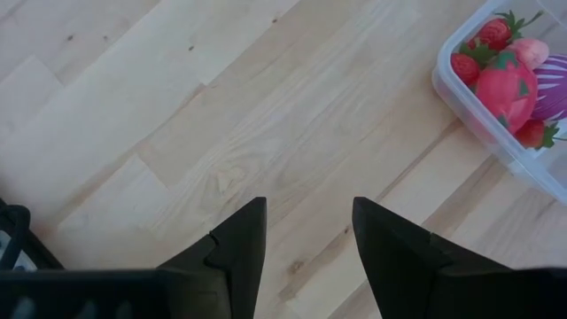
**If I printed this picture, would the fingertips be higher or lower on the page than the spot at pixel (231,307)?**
higher

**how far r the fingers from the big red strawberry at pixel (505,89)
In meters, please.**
0.211

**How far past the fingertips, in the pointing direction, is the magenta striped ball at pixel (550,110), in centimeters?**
13.9

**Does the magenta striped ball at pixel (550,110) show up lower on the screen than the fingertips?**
no

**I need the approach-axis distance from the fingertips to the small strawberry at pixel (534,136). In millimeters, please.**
146

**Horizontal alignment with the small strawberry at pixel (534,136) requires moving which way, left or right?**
right

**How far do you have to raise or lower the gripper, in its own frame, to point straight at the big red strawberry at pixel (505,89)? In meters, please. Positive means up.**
+0.034

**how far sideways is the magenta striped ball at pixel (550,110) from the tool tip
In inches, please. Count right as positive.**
+8.2

